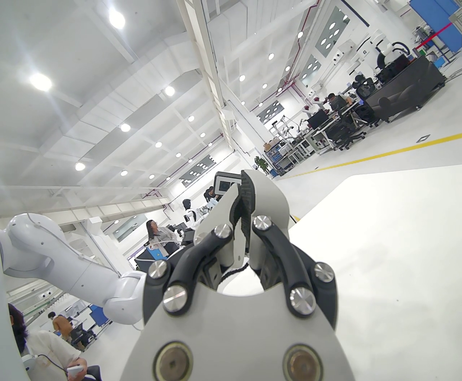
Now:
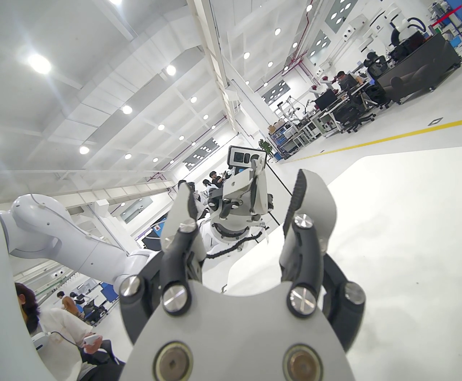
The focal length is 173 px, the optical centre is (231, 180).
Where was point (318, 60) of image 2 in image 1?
[309, 82]
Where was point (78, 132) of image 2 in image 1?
[75, 149]
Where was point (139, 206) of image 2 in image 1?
[133, 223]
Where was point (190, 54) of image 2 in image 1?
[188, 76]
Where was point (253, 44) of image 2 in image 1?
[248, 68]
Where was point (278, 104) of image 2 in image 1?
[273, 123]
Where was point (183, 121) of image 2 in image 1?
[180, 138]
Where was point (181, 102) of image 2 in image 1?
[179, 120]
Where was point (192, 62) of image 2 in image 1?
[190, 83]
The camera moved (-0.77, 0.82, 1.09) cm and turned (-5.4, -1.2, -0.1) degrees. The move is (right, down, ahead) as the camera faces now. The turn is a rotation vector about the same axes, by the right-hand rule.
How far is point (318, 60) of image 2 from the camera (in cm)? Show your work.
Same point in image 1: (309, 82)
Lens distortion: too large to triangulate
Depth by eye ≈ 625.0 cm
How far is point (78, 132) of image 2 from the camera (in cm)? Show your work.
Same point in image 1: (75, 149)
Lens distortion: too large to triangulate
Depth by eye ≈ 334.5 cm
